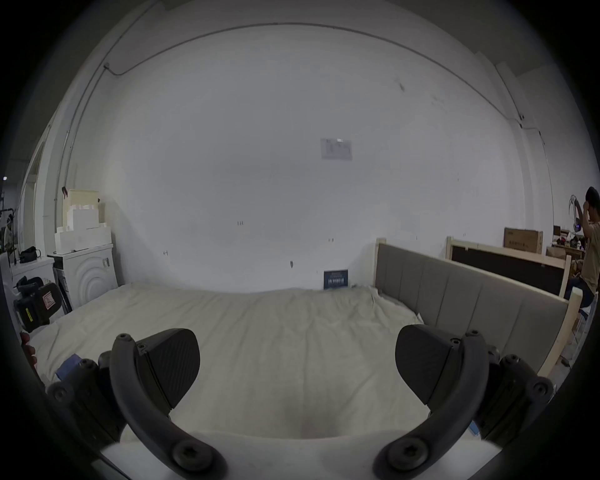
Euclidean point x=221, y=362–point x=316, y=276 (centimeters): 84.8
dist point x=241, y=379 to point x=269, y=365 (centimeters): 11.0
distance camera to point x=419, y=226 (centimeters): 123.6
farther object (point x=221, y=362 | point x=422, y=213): point x=422, y=213
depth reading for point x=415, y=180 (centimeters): 118.9
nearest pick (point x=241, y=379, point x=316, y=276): point x=241, y=379
